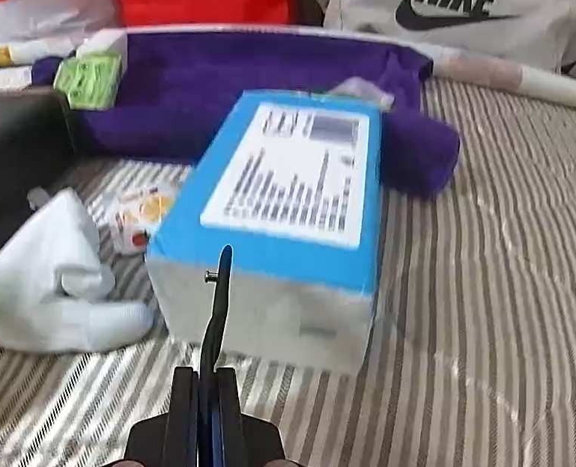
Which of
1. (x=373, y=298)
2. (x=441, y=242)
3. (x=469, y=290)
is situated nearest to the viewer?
(x=373, y=298)

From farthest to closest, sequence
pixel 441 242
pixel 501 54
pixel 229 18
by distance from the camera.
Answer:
pixel 229 18 > pixel 501 54 > pixel 441 242

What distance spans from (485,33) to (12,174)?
47.1cm

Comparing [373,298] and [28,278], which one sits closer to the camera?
[373,298]

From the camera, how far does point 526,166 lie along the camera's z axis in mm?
345

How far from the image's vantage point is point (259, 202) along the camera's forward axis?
0.631ft

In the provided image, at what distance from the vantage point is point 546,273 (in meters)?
0.25

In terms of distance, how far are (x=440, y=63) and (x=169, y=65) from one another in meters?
0.29

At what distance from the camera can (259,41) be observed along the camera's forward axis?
0.46 metres

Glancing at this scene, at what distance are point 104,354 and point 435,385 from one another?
0.512 feet

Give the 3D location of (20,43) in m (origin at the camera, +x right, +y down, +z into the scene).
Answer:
(-0.348, -0.267, 0.512)

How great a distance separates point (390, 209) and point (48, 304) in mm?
208

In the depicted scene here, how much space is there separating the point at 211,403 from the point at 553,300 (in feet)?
0.72

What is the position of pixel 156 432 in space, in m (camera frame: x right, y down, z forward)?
(-0.027, 0.042, 0.089)

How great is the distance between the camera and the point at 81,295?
197 millimetres

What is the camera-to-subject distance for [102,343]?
200 mm

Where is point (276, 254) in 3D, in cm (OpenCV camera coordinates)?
(-0.4, 0.8, 17.0)

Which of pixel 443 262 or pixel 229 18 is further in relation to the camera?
pixel 229 18

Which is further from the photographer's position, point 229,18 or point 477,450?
point 229,18

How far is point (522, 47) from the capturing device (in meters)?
0.44

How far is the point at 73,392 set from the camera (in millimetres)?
185

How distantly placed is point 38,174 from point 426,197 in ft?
0.87

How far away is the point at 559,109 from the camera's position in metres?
0.44
